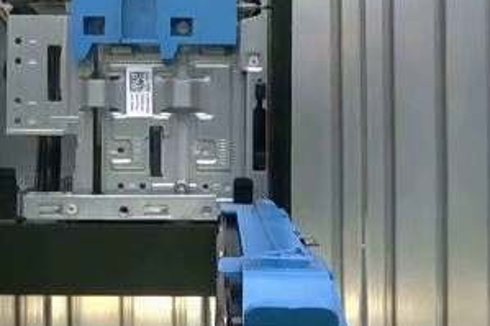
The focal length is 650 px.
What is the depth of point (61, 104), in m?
0.326
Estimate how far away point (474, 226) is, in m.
0.494
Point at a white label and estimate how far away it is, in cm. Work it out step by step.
Pixel: (140, 76)
Edge pixels: (139, 66), (139, 115)
Apparent size = 115 - 66 = 49 px
Real size ~ 2.5 cm
Depth = focal length * real size / apparent size = 650 * 2.5 / 49 = 33.2 cm
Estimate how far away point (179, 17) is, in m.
0.318
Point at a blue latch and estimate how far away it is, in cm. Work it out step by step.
Pixel: (167, 7)
Edge pixels: (72, 12), (236, 12)
Apparent size = 236 - 72 = 164 px
Real size ~ 8.0 cm
Depth = focal length * real size / apparent size = 650 * 8.0 / 164 = 31.7 cm
